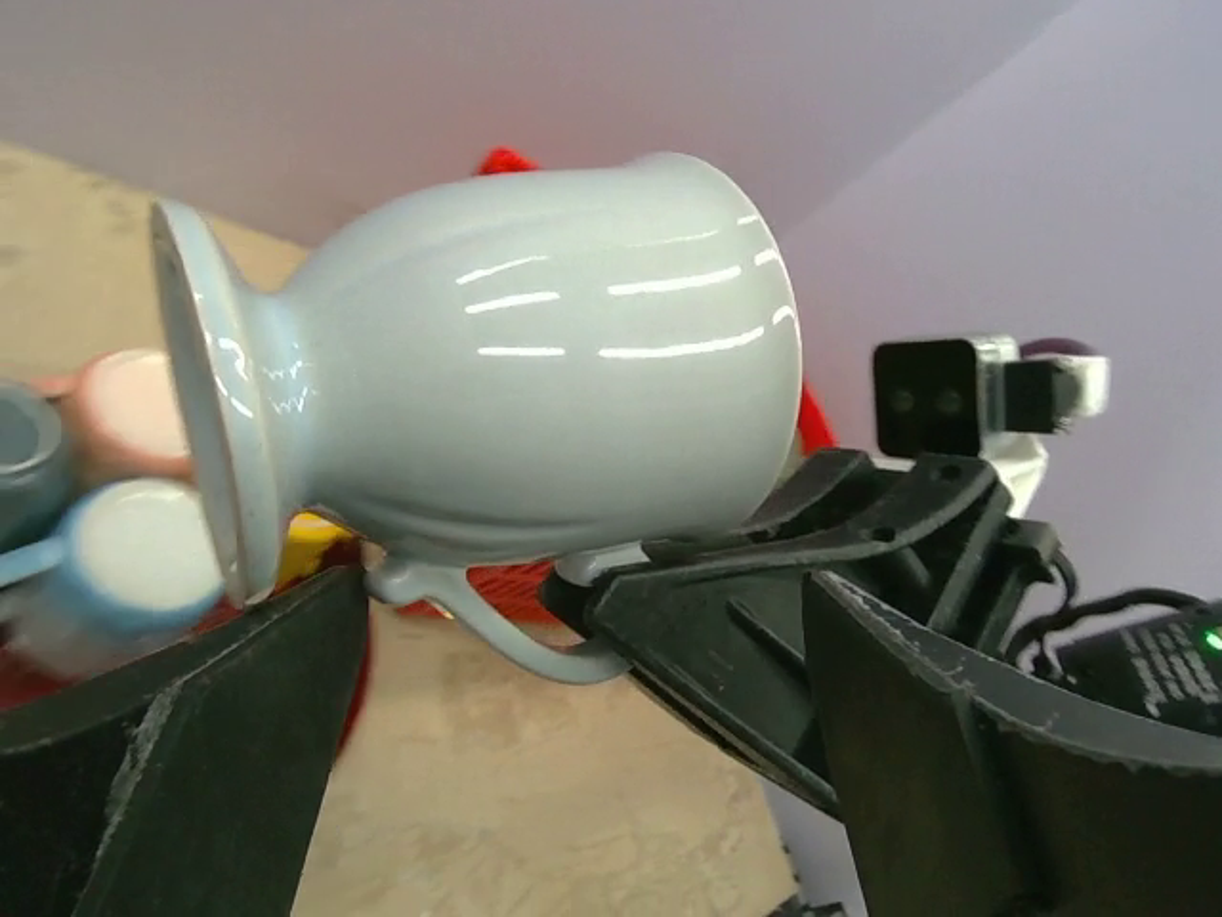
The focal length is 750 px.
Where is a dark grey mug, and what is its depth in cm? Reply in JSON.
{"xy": [35, 449], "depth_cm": 33.7}
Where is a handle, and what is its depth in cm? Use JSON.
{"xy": [396, 583], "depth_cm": 13.9}
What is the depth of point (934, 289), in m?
0.81
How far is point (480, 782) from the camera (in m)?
0.56
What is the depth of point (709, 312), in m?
0.13
